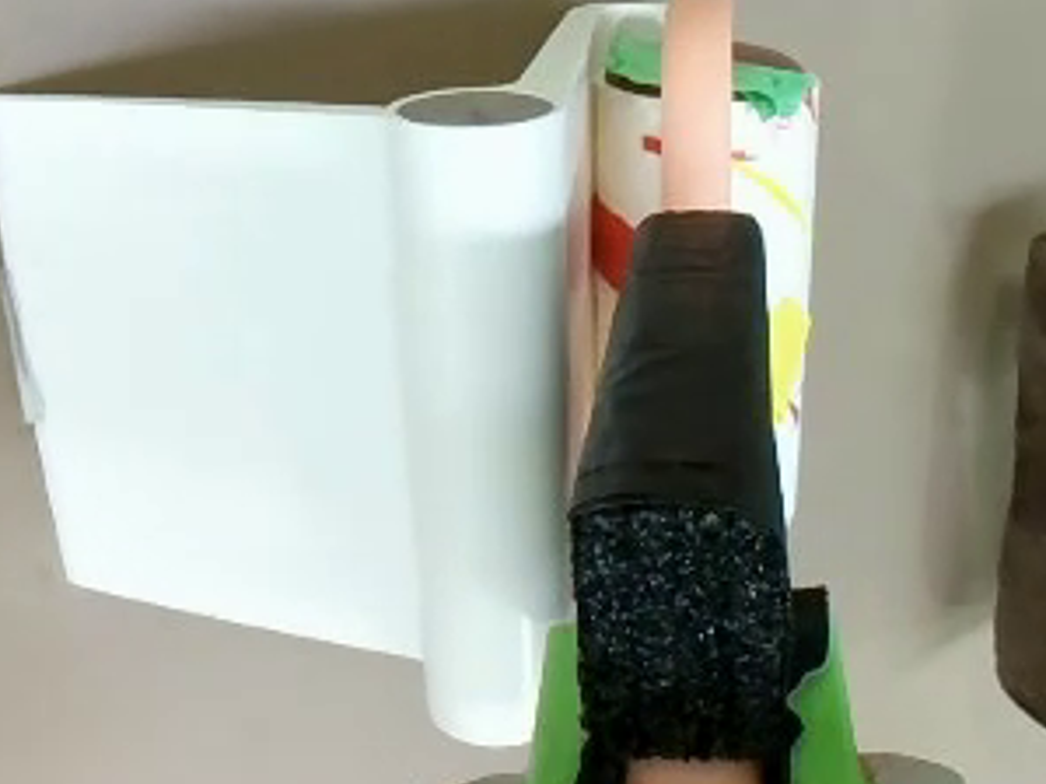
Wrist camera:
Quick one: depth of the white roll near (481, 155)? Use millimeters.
170 millimeters.
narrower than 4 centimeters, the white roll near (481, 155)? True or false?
True.
